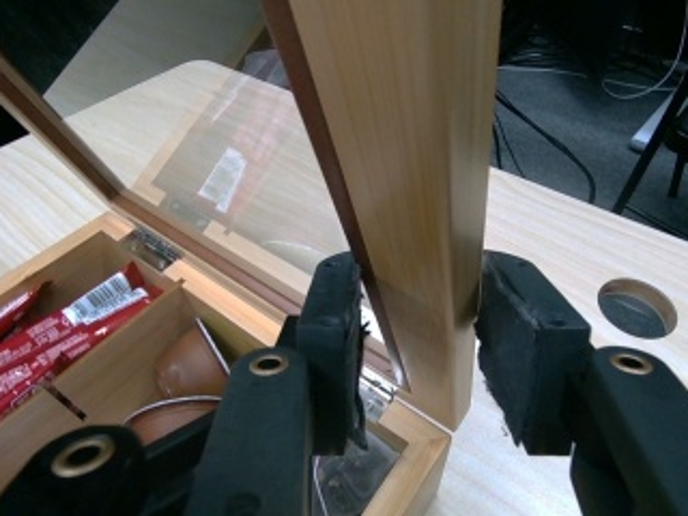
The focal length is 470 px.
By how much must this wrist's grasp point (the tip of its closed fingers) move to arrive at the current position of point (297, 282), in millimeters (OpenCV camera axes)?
(-37, 4, 93)

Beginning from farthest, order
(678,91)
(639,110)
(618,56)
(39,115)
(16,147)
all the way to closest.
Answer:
(618,56), (639,110), (678,91), (16,147), (39,115)

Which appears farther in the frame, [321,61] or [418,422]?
[418,422]

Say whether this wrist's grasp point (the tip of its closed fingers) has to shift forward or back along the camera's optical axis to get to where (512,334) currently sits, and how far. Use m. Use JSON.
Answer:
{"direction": "back", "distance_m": 0.031}

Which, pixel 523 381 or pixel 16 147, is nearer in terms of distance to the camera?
pixel 523 381

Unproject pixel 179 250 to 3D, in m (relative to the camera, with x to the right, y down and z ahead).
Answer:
(-0.085, -0.004, 0.251)

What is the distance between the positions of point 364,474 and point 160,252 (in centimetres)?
15.7

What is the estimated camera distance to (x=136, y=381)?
0.242 metres

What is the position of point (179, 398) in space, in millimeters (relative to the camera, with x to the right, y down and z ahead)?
(-72, 62, 212)

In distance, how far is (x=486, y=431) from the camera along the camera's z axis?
0.251 m

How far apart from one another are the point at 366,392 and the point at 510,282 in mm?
121

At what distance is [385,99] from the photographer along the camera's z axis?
0.206 feet

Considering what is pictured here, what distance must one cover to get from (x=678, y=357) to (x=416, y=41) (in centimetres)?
30.6

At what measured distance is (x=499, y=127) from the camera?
5.058ft

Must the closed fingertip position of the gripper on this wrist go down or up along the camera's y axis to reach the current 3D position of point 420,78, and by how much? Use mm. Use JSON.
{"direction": "up", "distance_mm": 29}

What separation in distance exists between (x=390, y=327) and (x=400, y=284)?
3.5cm

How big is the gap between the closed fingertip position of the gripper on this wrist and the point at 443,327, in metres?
0.014

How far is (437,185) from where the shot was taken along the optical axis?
69mm

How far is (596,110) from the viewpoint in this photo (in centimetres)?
157.4

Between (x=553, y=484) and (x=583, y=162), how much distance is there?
138.4cm

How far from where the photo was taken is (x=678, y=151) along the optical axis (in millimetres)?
822

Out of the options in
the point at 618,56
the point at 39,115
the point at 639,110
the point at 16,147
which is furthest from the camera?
the point at 618,56

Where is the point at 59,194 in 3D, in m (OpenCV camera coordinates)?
(-0.242, -0.054, 0.417)

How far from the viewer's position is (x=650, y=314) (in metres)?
0.300

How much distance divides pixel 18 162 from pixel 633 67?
205.2cm

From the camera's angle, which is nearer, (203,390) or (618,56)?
(203,390)

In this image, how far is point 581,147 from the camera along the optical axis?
143.8 cm
